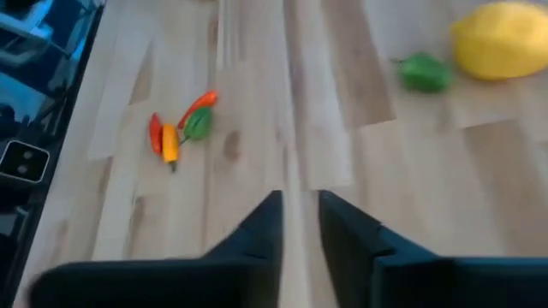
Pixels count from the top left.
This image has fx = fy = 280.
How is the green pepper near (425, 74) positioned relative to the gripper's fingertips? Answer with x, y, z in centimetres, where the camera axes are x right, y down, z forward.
(10.5, -8.2, 11.0)

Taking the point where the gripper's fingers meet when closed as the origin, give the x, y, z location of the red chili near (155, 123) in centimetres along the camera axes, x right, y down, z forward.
(-15.0, -5.3, 20.2)

